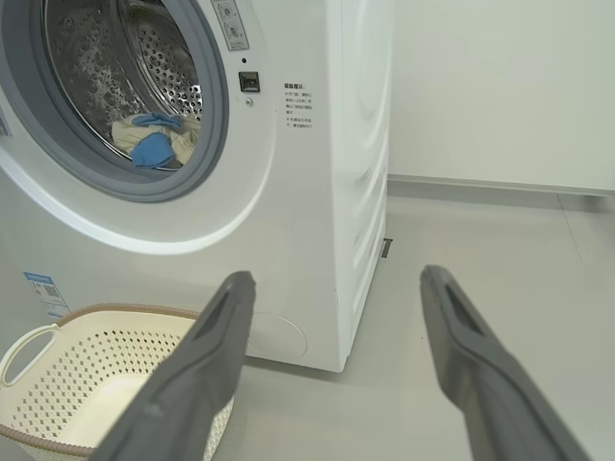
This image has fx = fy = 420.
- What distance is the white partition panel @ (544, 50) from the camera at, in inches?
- About 36.0 in from the camera.
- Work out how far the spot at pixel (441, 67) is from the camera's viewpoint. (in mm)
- Close to 1000 mm.
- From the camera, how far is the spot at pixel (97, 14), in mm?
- 771 mm from the camera.
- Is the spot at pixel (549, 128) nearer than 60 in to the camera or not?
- yes
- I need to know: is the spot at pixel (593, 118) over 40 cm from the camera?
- yes
